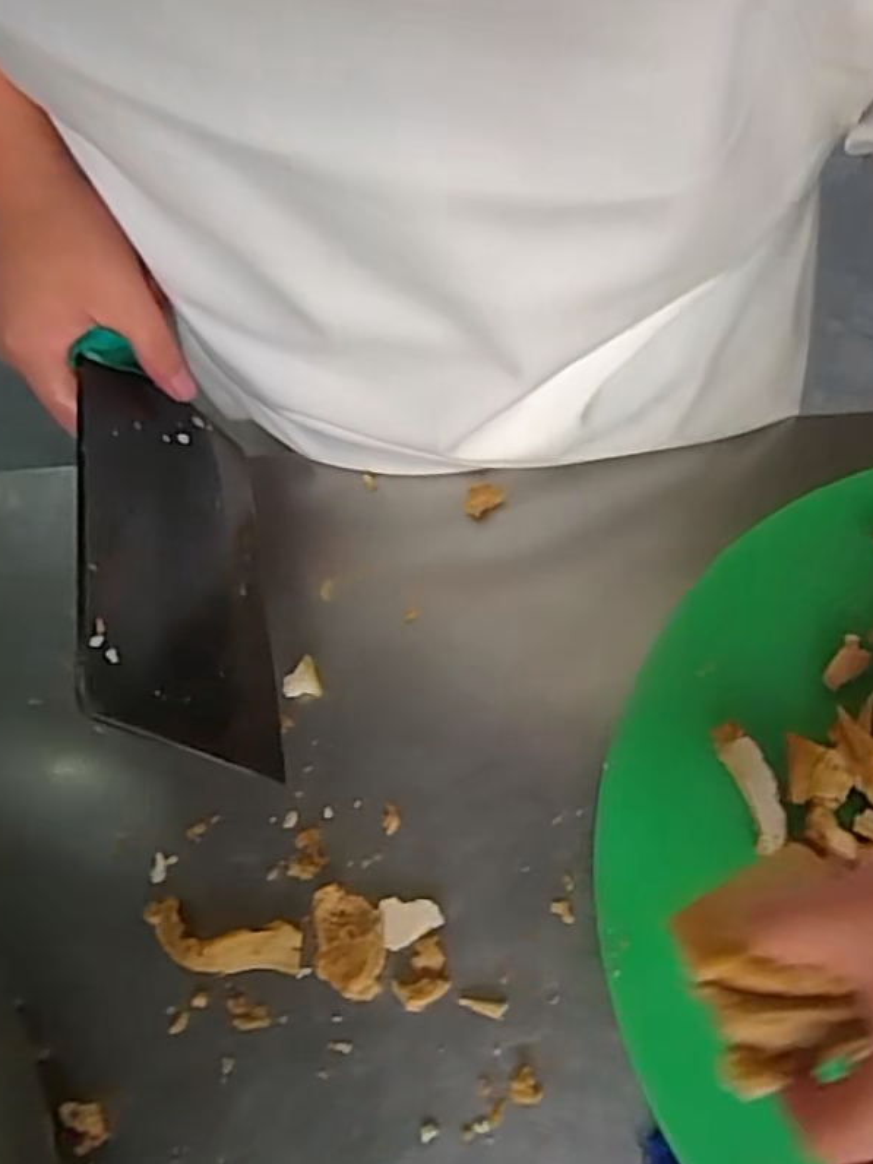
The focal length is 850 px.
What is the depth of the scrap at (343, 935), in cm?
39.7
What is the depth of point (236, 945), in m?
0.392
